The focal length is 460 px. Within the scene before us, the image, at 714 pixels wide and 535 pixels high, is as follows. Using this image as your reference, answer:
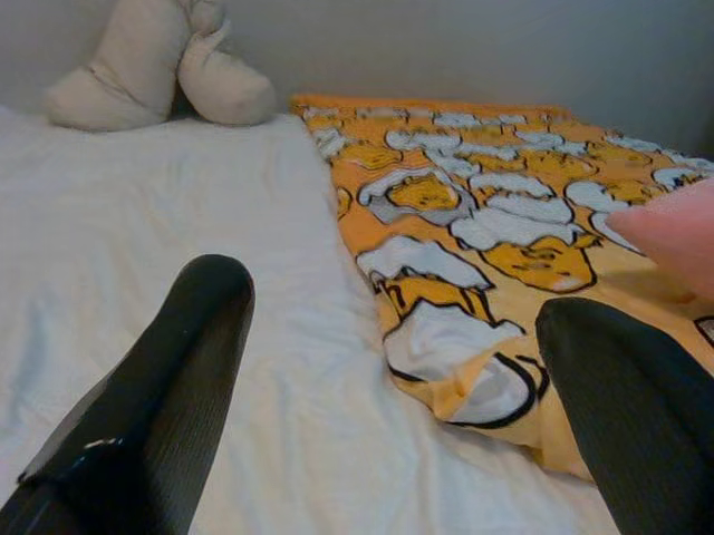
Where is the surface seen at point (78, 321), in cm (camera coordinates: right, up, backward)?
(-24.5, -4.6, -39.1)

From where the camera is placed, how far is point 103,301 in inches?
16.56

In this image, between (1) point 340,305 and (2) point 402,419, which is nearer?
(2) point 402,419

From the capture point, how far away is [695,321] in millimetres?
408

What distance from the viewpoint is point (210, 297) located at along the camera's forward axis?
83 millimetres

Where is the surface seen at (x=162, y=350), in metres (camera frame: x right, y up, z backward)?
(-0.029, -0.012, -0.067)

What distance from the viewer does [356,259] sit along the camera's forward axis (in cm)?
48.4

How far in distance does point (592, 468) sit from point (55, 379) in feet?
1.193

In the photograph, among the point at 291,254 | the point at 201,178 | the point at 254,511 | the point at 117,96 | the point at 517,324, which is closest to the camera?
the point at 254,511

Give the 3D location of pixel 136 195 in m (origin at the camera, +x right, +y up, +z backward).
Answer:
(-0.324, 0.106, -0.652)

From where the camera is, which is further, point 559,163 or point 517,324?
point 559,163

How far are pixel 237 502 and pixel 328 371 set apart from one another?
0.118 metres

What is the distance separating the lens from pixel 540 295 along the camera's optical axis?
1.449 feet

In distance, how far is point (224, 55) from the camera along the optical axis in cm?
100.4

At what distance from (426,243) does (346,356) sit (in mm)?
201

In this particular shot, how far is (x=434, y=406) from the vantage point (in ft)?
1.002

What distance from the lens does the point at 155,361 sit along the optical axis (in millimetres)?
65

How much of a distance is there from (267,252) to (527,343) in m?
0.313

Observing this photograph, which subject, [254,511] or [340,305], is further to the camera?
[340,305]

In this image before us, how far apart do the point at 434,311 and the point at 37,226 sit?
0.491 metres

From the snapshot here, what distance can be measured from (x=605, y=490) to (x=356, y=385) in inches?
10.40

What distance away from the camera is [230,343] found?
88 mm

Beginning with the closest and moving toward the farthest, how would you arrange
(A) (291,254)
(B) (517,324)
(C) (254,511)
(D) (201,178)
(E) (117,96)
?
(C) (254,511) < (B) (517,324) < (A) (291,254) < (D) (201,178) < (E) (117,96)
